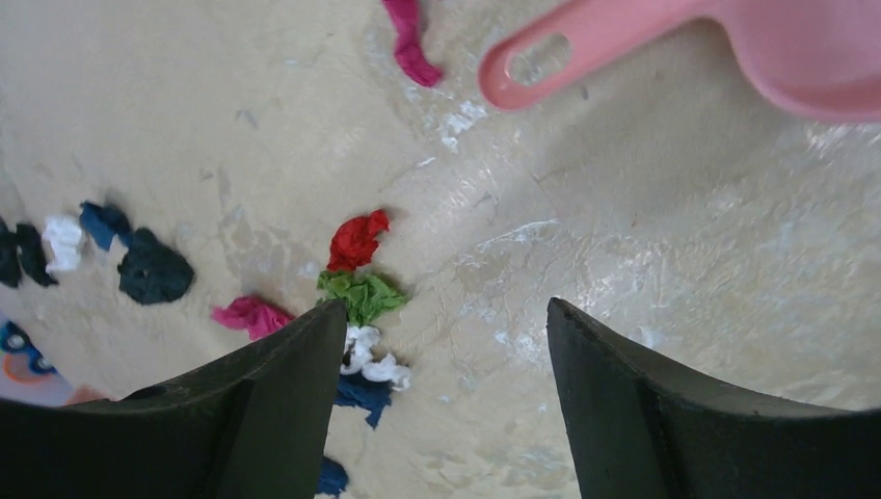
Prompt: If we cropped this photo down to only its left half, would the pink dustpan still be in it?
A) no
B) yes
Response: A

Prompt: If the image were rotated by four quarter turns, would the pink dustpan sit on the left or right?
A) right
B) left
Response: A

